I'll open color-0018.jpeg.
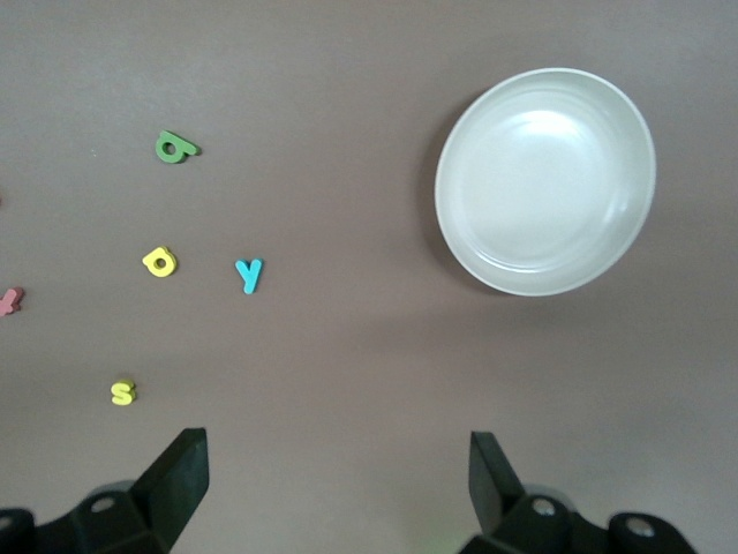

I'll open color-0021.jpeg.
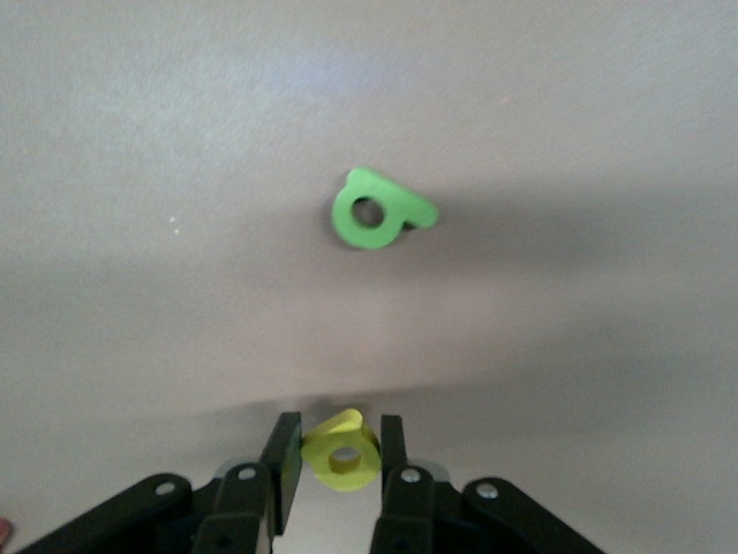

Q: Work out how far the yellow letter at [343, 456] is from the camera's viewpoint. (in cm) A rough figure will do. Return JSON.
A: {"value_cm": 16}
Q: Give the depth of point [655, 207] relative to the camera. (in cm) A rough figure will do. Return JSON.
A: {"value_cm": 15}
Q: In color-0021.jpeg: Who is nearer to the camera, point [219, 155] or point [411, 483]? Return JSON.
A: {"value": "point [411, 483]"}
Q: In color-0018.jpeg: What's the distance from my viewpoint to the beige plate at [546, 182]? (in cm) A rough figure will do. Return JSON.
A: {"value_cm": 41}
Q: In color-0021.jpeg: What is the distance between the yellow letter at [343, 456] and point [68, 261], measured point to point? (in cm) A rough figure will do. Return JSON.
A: {"value_cm": 12}
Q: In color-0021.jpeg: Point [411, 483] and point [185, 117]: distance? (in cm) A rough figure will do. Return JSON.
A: {"value_cm": 13}
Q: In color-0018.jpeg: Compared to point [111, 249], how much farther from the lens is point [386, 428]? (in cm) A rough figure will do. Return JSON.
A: {"value_cm": 7}
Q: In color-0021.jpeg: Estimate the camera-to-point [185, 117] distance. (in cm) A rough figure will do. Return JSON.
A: {"value_cm": 15}
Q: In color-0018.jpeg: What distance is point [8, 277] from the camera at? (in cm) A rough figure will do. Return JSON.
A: {"value_cm": 42}
